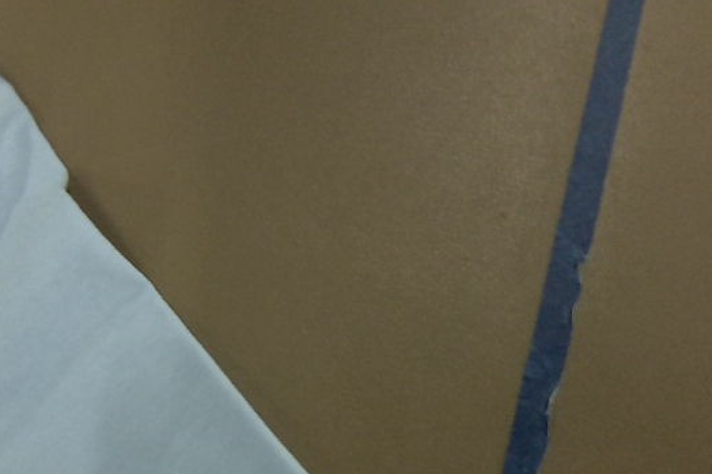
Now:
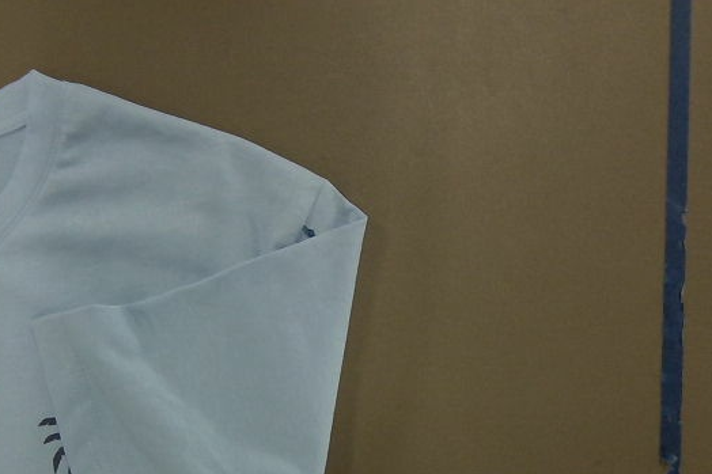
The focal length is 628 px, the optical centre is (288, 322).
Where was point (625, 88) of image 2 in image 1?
[526, 44]
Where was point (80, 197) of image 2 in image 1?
out of view
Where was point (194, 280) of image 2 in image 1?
out of view
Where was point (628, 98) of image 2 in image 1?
[528, 60]
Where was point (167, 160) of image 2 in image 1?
out of view
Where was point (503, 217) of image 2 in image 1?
[279, 207]
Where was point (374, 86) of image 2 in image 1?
out of view
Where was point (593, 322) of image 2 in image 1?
[386, 415]
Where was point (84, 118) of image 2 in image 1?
out of view
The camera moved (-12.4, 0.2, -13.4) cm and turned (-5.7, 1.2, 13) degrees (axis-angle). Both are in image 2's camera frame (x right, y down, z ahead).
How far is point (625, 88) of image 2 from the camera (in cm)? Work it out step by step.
Match in image 1: (526, 44)
Lens distortion: small
With the camera's turn undone = (526, 44) rotated by (5.7, -1.2, -13) degrees = (445, -80)
Parallax in x = 445 - 625 = -180 px
Pixels from centre = 445 - 288 = 157 px
Depth = (focal length * move right - pixels from centre * move ahead) / parallax = (628 * (-12.4) - 157 * (-13.4)) / (-180) = (-7787.2 - (-2103.8)) / (-180) = -5683.4 / (-180) = 31.6 cm
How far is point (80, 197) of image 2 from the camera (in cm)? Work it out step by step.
Match in image 1: out of view, so can't triangulate
Depth ~ 32.9 cm
